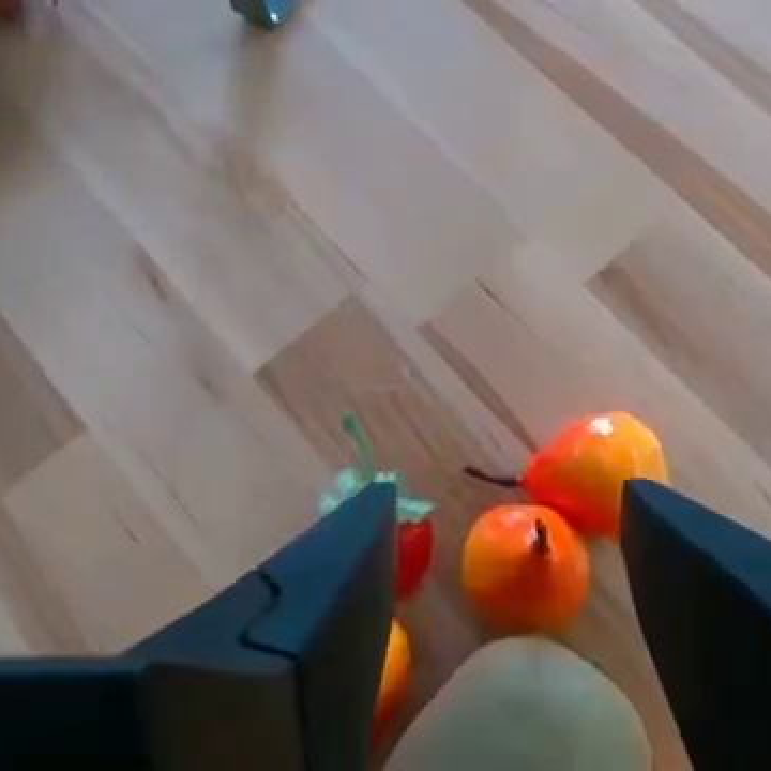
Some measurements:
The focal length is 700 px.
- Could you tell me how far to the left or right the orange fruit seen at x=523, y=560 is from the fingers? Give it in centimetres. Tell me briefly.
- 0.4cm to the right, more or less.
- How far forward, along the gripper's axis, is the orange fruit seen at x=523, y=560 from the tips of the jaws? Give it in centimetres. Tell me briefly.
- Looks like 3.4cm.
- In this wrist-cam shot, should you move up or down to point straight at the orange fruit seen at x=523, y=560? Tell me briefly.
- Should be down.
